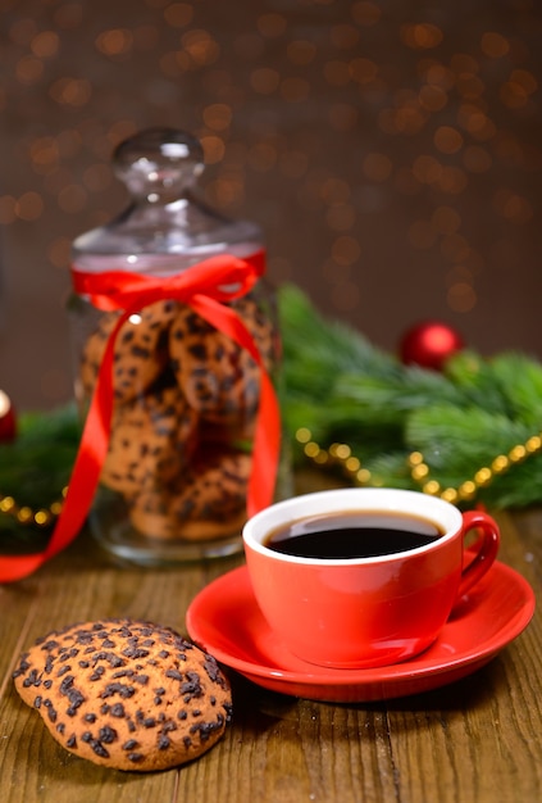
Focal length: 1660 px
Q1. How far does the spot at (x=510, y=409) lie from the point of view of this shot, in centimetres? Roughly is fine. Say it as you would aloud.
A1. Ninety-four centimetres.

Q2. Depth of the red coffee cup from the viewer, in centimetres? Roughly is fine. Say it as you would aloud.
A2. Sixty-six centimetres.

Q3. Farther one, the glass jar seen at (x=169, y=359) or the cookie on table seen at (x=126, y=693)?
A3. The glass jar.

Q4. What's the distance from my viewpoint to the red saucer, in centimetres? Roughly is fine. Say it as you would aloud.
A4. Sixty-six centimetres.

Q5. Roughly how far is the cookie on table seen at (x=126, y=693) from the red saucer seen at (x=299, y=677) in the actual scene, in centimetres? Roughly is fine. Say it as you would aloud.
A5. Seven centimetres.

